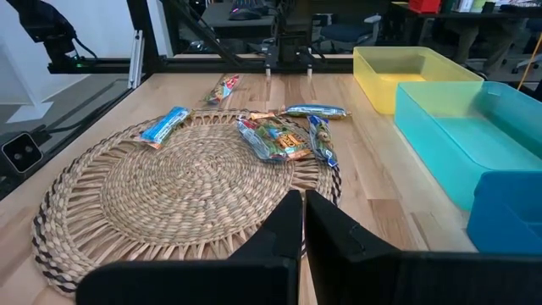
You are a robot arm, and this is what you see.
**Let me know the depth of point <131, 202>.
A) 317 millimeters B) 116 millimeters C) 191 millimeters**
A

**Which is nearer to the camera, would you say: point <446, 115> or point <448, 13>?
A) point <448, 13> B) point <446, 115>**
B

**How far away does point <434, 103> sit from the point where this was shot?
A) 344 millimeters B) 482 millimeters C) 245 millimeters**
B

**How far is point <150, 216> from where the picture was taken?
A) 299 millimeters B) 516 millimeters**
A

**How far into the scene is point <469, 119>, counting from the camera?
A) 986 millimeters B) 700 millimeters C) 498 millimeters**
C

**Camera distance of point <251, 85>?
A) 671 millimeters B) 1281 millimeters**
A

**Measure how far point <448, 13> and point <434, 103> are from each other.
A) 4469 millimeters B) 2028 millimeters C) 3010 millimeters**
B

